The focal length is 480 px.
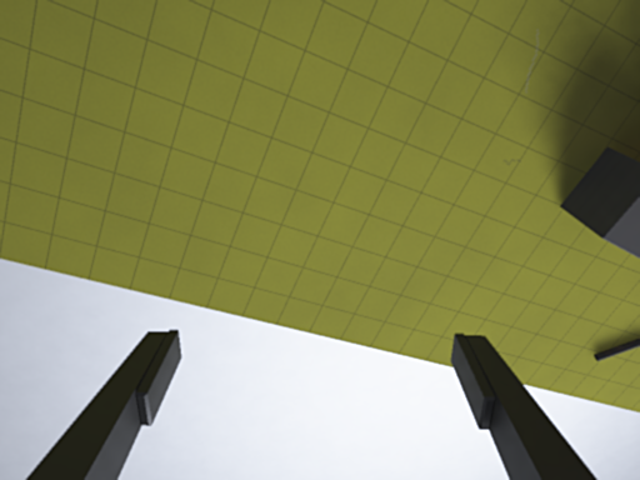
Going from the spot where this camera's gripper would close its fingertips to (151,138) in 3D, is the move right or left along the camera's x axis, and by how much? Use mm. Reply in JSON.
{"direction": "left", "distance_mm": 55}

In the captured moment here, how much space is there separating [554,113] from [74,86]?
0.164 meters

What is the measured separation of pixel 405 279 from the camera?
0.202 m

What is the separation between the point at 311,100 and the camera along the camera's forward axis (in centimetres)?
16.0

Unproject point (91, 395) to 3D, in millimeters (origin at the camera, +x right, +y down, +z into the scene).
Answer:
(-585, 399, 1223)

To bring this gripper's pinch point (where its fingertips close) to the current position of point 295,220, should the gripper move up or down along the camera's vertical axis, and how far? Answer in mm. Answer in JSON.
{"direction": "up", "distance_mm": 33}

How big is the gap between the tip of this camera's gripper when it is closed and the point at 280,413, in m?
1.323

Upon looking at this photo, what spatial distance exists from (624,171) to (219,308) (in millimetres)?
162

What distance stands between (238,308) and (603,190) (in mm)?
148

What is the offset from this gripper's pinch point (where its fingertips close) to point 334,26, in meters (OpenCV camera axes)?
(0.005, -0.093, 0.033)

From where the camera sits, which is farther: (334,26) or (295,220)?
(295,220)

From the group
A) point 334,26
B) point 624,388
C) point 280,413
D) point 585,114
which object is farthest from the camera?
point 280,413

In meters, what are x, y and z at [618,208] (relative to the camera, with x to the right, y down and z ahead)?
(0.106, -0.011, 0.170)

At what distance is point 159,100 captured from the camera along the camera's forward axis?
0.153 metres

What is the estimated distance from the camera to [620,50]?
0.545 ft

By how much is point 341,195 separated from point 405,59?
2.05 inches

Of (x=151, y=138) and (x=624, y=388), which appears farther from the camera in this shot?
(x=624, y=388)

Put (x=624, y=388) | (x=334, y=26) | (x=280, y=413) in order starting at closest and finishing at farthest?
(x=334, y=26) → (x=624, y=388) → (x=280, y=413)

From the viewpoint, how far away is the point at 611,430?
161.4 centimetres

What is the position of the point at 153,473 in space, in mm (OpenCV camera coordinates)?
(-490, 684, 1400)

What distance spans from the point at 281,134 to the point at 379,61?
40 mm

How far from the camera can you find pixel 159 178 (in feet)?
0.543

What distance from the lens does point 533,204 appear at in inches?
7.57

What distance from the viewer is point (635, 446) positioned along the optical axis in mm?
1682

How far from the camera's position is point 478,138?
17.5 centimetres

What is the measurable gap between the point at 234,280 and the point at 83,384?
120.8 cm
